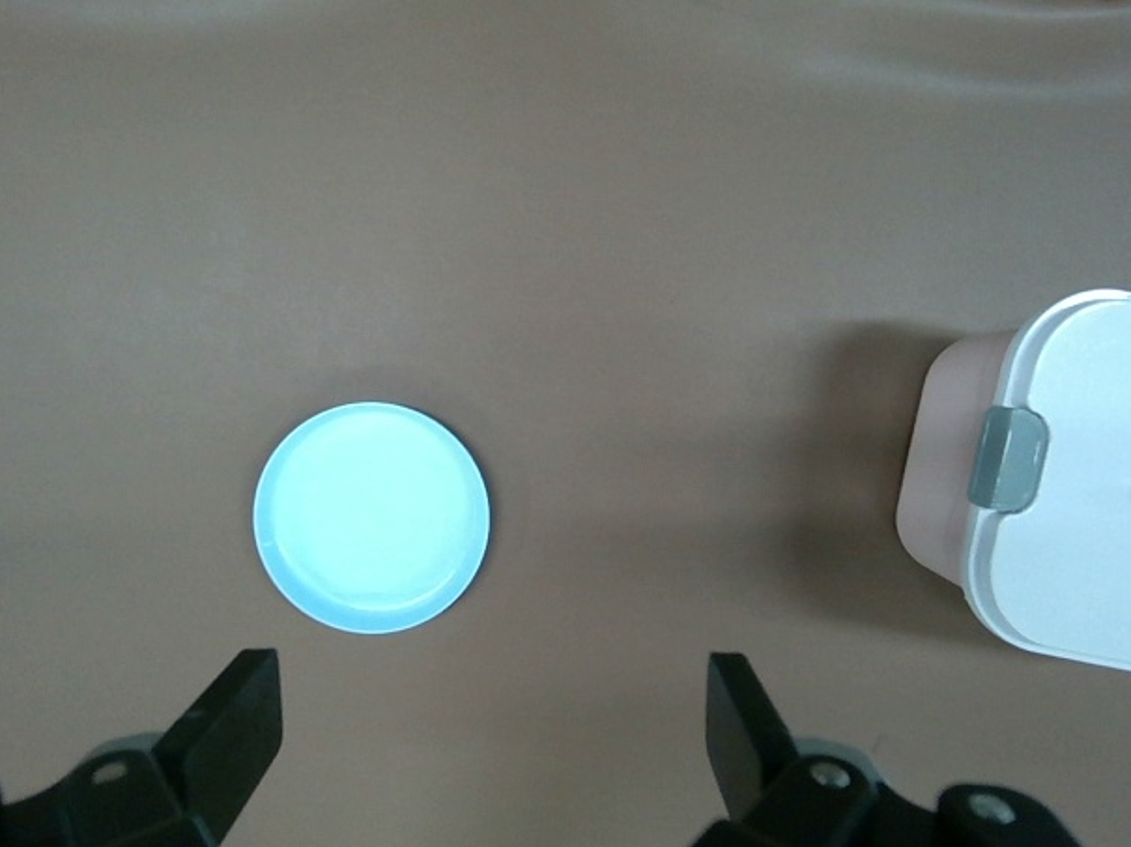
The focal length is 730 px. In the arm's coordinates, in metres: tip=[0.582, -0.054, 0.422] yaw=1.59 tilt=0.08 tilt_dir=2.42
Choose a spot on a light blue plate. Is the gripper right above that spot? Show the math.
Light blue plate: pixel (369, 520)
Where the gripper would land: (499, 480)
Offset right in the picture ≈ -0.107 m
Offset up in the picture ≈ -0.030 m
Picture right, in the arm's axes = (cos(yaw), sin(yaw)) = (cos(1.59), sin(1.59)) = (-0.019, 1.000)
Picture up, in the arm's axes = (-sin(yaw), cos(yaw)) = (-1.000, -0.019)
Move = offset right × picture right + offset up × picture up = -0.107 × (-0.019, 1.000) + (-0.030) × (-1.000, -0.019) = (0.032, -0.106) m
Target = tip + move = (0.582, -0.054) + (0.032, -0.106) = (0.614, -0.160) m
Length of the move = √(0.032² + (-0.106)²) = 0.111 m
Lined up (within 0.02 m)? 0.111 ≥ 0.02, so no
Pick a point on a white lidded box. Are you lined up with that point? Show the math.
White lidded box: pixel (1057, 505)
Where the gripper would land: (499, 480)
Offset right in the picture ≈ 0.351 m
Offset up in the picture ≈ -0.008 m
Picture right, in the arm's axes = (cos(yaw), sin(yaw)) = (cos(1.59), sin(1.59)) = (-0.019, 1.000)
Picture up, in the arm's axes = (-sin(yaw), cos(yaw)) = (-1.000, -0.019)
Move = offset right × picture right + offset up × picture up = 0.351 × (-0.019, 1.000) + (-0.008) × (-1.000, -0.019) = (0.001, 0.351) m
Target = tip + move = (0.582, -0.054) + (0.001, 0.351) = (0.583, 0.297) m
Length of the move = √(0.001² + 0.351²) = 0.351 m
Lined up (within 0.02 m)? 0.351 ≥ 0.02, so no
